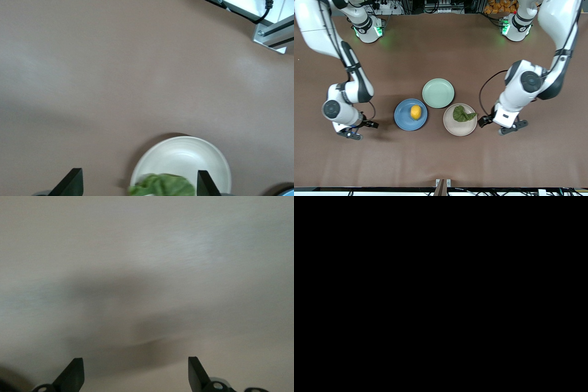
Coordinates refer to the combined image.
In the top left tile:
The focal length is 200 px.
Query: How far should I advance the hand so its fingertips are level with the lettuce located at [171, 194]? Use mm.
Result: 200
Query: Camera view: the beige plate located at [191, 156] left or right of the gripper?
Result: right
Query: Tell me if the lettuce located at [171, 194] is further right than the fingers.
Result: Yes.
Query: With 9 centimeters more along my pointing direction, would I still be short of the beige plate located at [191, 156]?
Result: Yes.
